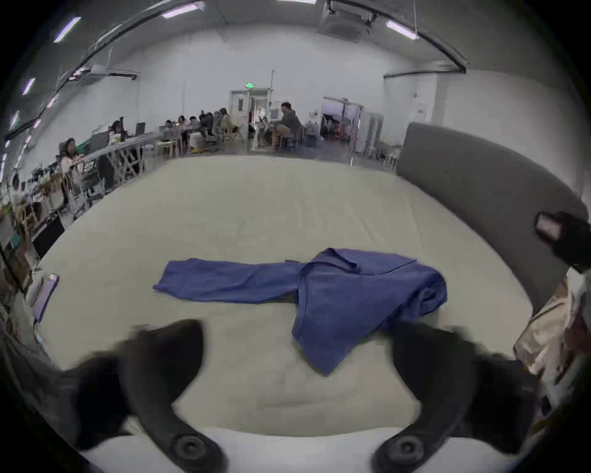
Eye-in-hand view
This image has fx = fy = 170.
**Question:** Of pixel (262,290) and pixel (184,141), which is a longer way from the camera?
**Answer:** It's pixel (184,141).

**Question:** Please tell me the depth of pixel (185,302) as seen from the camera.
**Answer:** Estimated at 243 mm.

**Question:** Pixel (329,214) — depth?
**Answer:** Roughly 547 mm from the viewpoint.

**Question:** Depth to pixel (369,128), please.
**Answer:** The camera is 5309 mm from pixel (369,128).

